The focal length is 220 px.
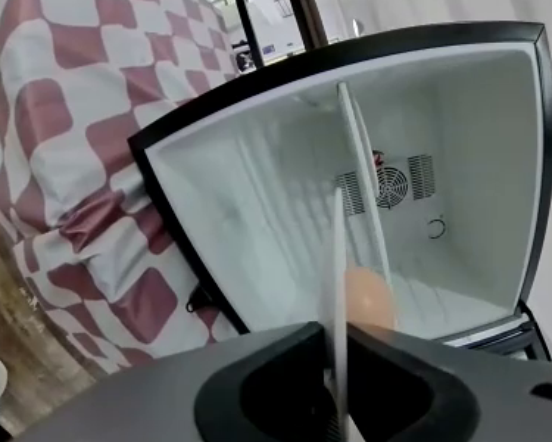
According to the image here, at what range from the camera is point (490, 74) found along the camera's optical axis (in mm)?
143

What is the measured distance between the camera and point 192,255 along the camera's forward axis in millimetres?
289

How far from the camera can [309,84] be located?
165 mm

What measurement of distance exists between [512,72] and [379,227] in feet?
0.73

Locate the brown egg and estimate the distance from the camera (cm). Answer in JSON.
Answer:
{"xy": [371, 301], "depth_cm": 11.6}

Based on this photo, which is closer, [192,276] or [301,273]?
[192,276]

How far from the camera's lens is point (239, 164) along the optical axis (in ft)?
1.29

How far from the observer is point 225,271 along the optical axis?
1.010ft

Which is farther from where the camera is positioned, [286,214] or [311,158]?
[286,214]

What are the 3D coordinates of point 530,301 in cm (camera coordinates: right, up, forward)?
(38.0, -13.2, 19.1)

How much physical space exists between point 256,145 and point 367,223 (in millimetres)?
260

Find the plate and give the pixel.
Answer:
[342,257]

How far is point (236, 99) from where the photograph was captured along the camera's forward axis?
0.18m

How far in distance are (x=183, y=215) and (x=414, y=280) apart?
0.40m

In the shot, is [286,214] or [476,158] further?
[286,214]

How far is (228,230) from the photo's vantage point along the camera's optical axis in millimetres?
333

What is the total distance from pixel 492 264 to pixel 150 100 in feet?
1.89

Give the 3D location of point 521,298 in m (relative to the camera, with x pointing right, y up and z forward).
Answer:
(0.348, -0.120, 0.191)

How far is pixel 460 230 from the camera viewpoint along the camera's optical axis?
32.5 centimetres
